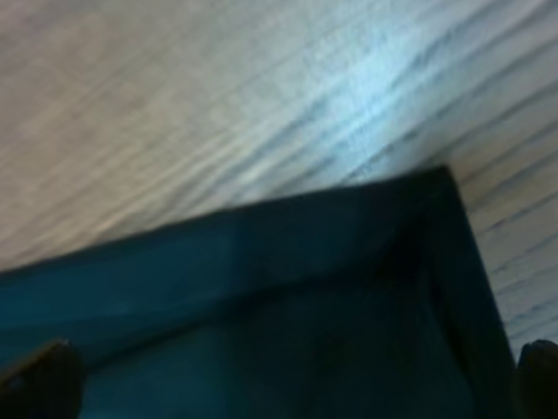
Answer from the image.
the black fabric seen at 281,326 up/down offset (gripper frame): Down: 0.049m.
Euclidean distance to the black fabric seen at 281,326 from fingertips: 0.085m.
